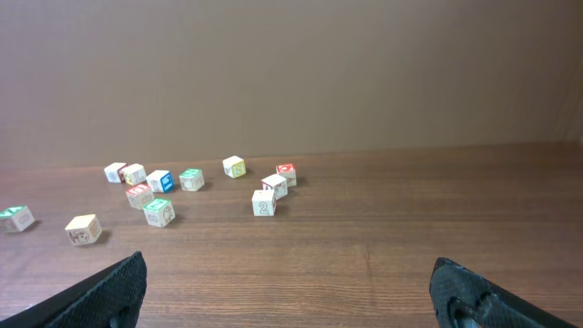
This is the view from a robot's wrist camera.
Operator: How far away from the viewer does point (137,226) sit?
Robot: 44 cm
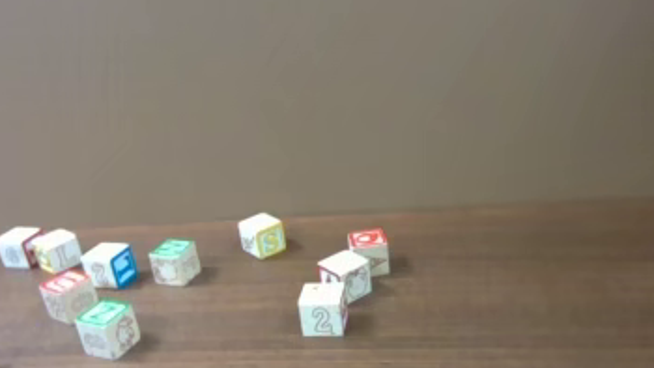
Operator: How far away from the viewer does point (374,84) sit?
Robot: 58 cm
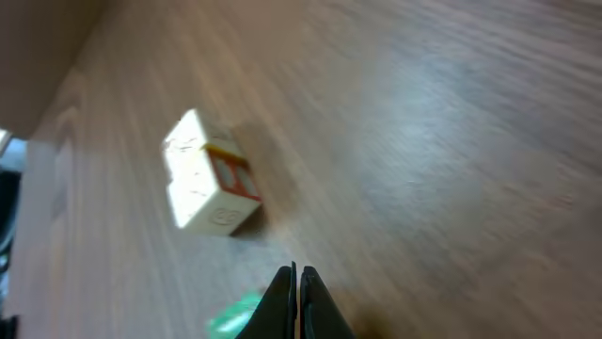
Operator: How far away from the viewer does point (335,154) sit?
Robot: 14 cm
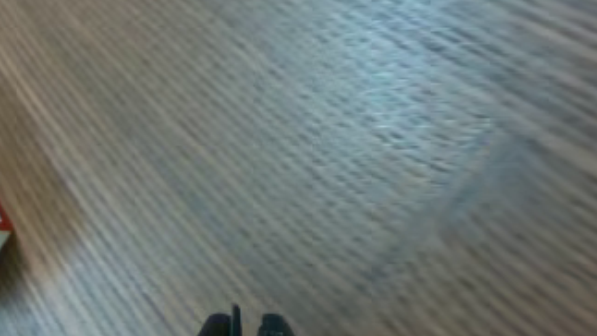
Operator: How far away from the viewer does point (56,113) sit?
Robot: 15 cm
